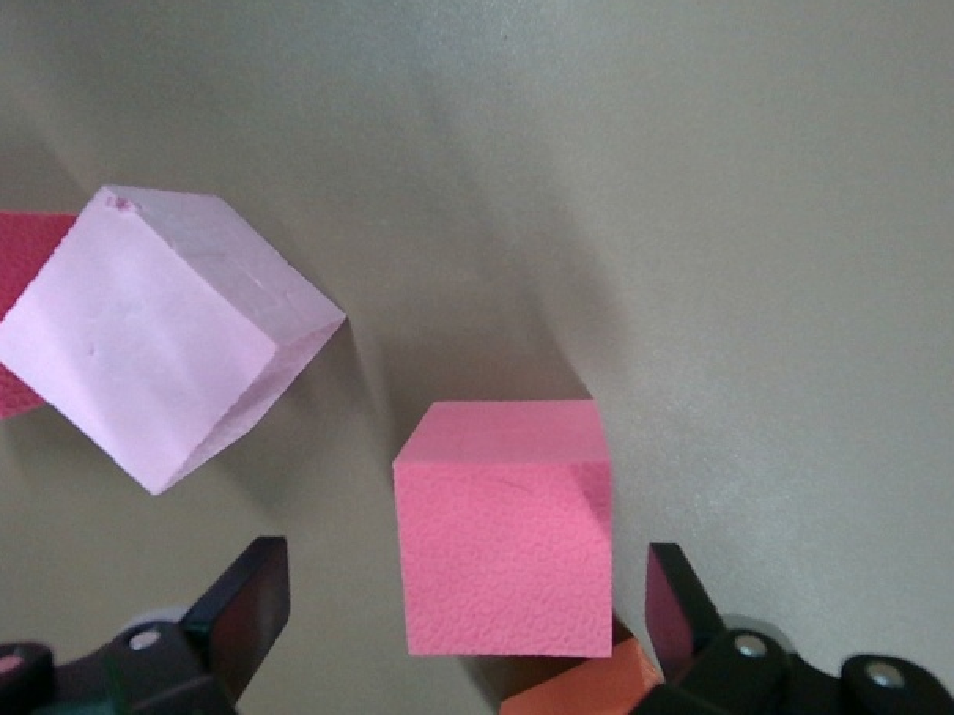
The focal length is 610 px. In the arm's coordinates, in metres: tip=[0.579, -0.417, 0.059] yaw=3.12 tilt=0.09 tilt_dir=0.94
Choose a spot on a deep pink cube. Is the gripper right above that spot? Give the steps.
Deep pink cube: at (506, 550)
Spot straight below the gripper: (470, 567)
Offset right in the image ≈ 0.010 m
Offset up in the image ≈ 0.005 m
Image right, in the arm's axes = (cos(yaw), sin(yaw)) = (cos(3.12), sin(3.12)) = (-1.000, 0.022)
Image up, in the arm's axes = (-sin(yaw), cos(yaw)) = (-0.022, -1.000)
Move = offset right × image right + offset up × image up = 0.010 × (-1.000, 0.022) + 0.005 × (-0.022, -1.000) = (-0.010, -0.005) m
Target = tip + move = (0.579, -0.417) + (-0.010, -0.005) = (0.569, -0.422) m
Length of the move = √((-0.010)² + (-0.005)²) = 0.011 m
Lined up (within 0.02 m)? 0.011 < 0.02, so yes
